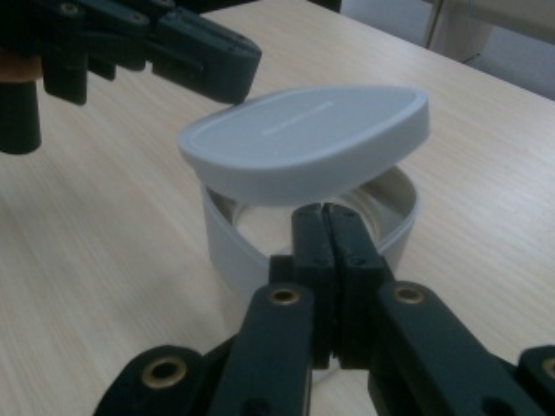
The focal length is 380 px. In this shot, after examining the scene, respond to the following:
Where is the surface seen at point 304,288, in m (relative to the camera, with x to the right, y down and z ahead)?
(0.005, 0.016, 0.073)

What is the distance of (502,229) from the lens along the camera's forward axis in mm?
268

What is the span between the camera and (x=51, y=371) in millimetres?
192

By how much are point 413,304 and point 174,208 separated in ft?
0.76

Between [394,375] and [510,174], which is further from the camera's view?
[510,174]

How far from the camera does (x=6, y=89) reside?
19.2 cm

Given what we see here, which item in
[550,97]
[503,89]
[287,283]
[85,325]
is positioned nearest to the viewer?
[287,283]

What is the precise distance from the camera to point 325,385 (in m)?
0.19

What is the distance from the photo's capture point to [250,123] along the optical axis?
0.493ft

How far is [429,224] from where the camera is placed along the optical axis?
0.27 m

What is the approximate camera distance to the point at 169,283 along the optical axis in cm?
23.1

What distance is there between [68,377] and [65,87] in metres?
0.14

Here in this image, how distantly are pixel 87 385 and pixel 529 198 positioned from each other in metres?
0.33

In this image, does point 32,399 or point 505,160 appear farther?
point 505,160

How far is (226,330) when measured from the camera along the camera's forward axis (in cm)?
21.0

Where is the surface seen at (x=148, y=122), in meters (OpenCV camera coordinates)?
(-0.119, -0.079, 0.350)

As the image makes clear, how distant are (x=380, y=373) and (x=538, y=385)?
2.6 cm

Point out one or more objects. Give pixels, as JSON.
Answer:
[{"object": "raised lid", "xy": [311, 130]}]
